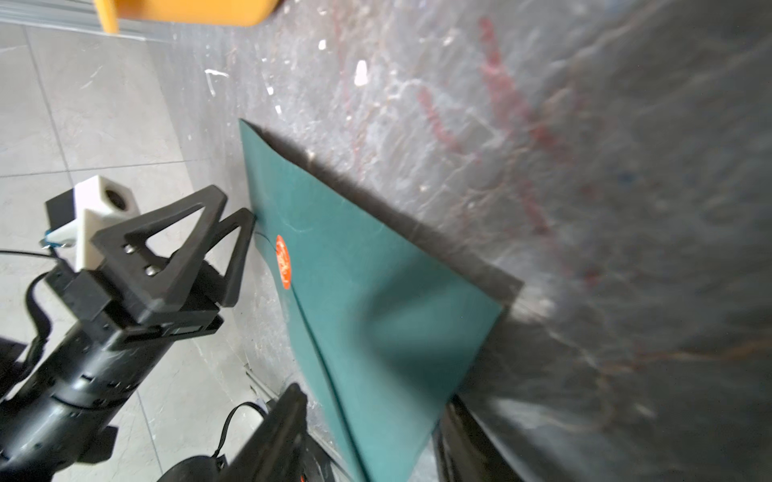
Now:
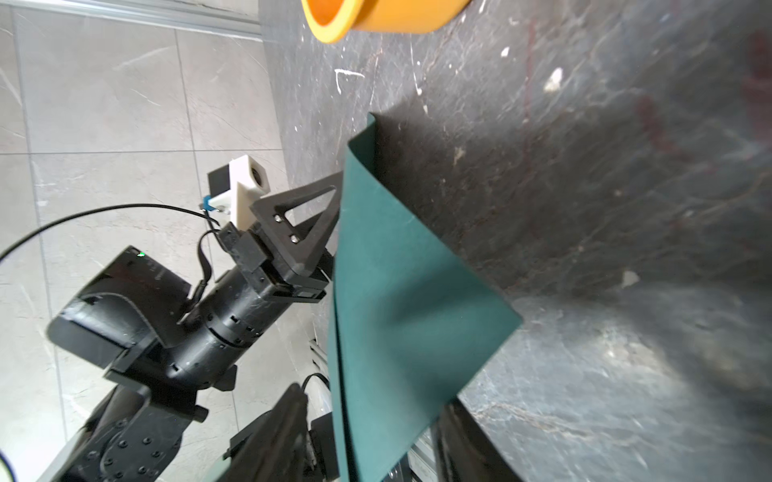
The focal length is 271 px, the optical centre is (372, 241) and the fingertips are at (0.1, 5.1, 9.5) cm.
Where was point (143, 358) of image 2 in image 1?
out of view
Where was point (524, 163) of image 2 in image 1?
[355, 163]
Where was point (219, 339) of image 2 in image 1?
[68, 406]
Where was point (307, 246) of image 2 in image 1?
[167, 276]
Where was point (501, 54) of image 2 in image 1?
[319, 47]
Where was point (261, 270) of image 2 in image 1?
[105, 315]
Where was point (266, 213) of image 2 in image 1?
[112, 244]
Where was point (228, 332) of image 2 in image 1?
[81, 395]
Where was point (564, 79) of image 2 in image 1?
[367, 72]
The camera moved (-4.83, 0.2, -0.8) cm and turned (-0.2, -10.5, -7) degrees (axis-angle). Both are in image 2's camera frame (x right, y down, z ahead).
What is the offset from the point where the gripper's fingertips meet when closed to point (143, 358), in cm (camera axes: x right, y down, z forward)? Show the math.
In image 1: out of view, so can't triangulate
Depth ≈ 19.3 cm
Right of the camera ≈ -16.3 cm
Down from the camera ≈ 7.8 cm
Offset = (right, down, depth) - fingertips = (-16.3, 7.8, 19.3) - (0.1, 5.1, 9.5) = (-16.4, 2.7, 9.8) cm
Between the fingers? no
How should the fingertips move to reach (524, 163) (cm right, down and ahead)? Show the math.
In image 1: (355, 163)
Lens distortion: small
Corrected for the turn = (355, 163) rotated by (0.2, 10.5, 7) degrees = (415, 163)
Parallax in x = 415 - 524 = -109 px
Pixels from centre = 415 - 372 = 43 px
Depth = (focal length · move right - pixels from centre · move ahead) / parallax = (271 · (-4.83) - 43 · (-0.8)) / (-109) = (-1308.93 - (-34.4)) / (-109) = -1274.53 / (-109) = 11.7 cm
Right of the camera ≈ 6.6 cm
Down from the camera ≈ -3.2 cm
Offset = (right, down, depth) - fingertips = (6.6, -3.2, 11.7) - (0.1, 5.1, 9.5) = (6.5, -8.3, 2.2) cm
Between the fingers? no
